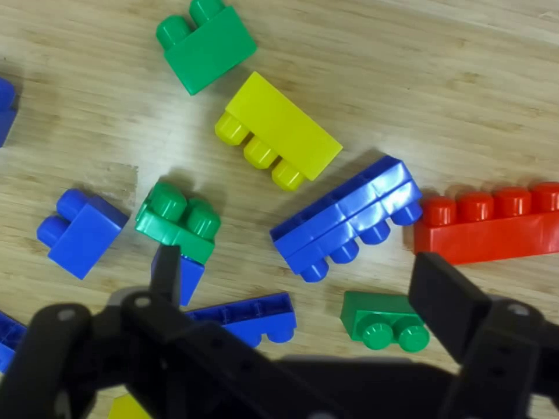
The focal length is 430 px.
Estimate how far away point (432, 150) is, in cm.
38.2
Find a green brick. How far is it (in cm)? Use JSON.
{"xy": [179, 222], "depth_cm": 34.2}
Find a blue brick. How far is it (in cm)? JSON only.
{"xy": [78, 233], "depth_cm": 36.3}
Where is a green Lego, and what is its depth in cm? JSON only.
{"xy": [381, 320], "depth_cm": 37.9}
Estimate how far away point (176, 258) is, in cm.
14.6
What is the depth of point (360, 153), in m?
0.382
